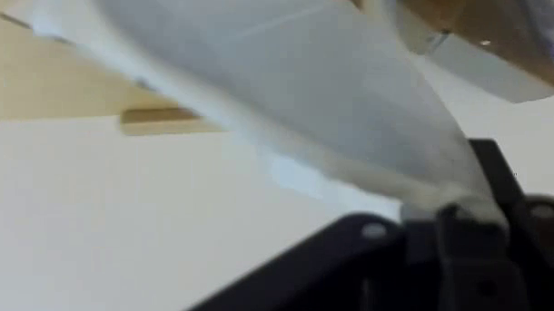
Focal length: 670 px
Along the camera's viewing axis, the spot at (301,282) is 11 centimetres out.
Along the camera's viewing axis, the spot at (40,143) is 51 centimetres out.
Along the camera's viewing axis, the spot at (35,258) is 58 centimetres out.
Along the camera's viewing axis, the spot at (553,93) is 46 centimetres out.
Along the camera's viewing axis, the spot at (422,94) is 17 centimetres out.
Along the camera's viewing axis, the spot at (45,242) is 57 centimetres out.
